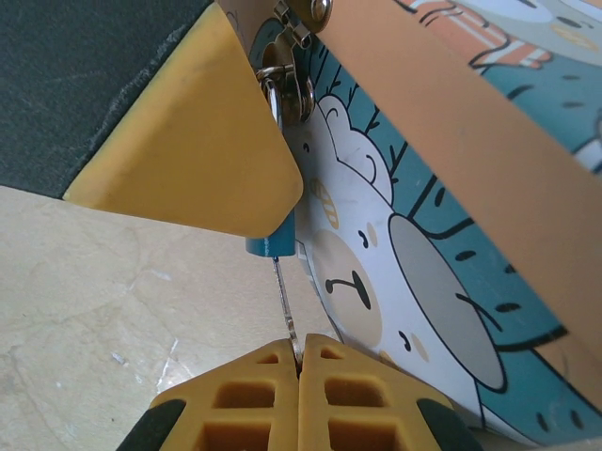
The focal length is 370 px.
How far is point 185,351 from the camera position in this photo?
0.597 ft

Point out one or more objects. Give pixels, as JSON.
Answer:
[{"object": "key", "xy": [284, 301]}]

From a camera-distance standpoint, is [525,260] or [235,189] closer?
[525,260]

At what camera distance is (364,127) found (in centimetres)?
7.1

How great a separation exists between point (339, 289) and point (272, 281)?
9.6 cm

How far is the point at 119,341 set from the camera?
0.195 meters

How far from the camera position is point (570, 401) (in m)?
0.048

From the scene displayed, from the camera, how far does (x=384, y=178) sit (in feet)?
0.225

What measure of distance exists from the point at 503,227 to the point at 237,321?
152 millimetres

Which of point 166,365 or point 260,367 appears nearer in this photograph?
point 260,367

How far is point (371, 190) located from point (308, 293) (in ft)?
0.366

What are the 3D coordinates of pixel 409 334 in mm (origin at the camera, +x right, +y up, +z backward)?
(21, -22, -71)

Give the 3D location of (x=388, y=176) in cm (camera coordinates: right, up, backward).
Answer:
(1.6, 0.9, -6.8)

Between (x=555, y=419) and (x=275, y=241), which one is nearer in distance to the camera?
(x=555, y=419)

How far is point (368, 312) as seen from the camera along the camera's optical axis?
82 millimetres

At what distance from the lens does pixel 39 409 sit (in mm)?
193

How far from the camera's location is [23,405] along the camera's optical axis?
7.73 inches

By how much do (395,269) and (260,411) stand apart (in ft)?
0.114
